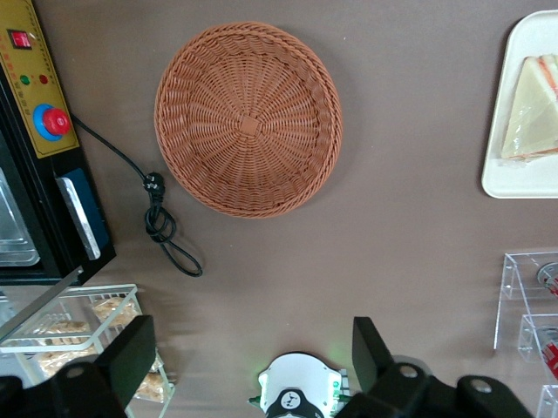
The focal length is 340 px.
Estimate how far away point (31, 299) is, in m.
0.772
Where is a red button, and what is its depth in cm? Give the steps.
Position in the image: (55, 117)
Edge pixels: (56, 108), (56, 134)
Size in the image = 134 - 108 = 26 px
Physical size ≈ 4.1 cm
Distance = focal length · physical size / size in the image = 340 · 4.1 / 26 = 53.6 cm
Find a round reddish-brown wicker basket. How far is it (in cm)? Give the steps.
Position in the image: (248, 125)
Edge pixels: (248, 22), (248, 217)
Size in the image = 217 - 22 = 195 px
Physical size ≈ 29.0 cm
Distance = focal length · physical size / size in the image = 340 · 29.0 / 195 = 50.6 cm
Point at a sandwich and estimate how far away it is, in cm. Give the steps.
Position in the image: (532, 135)
Edge pixels: (529, 57), (529, 158)
Size in the image = 158 - 57 = 101 px
Physical size ≈ 14.2 cm
Distance = focal length · physical size / size in the image = 340 · 14.2 / 101 = 47.8 cm
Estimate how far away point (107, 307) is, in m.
0.720
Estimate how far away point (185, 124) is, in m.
0.564
